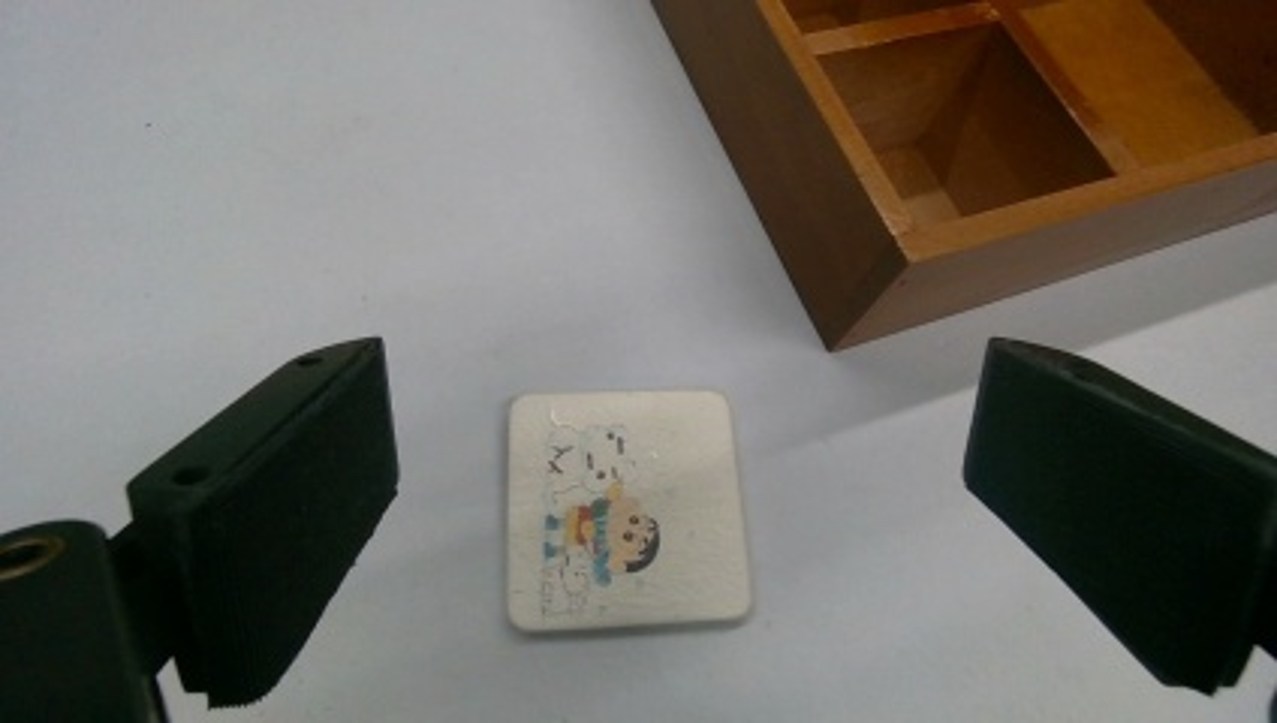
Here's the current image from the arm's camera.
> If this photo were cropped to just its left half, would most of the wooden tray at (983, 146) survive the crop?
No.
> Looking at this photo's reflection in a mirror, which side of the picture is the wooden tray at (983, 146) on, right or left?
Left.
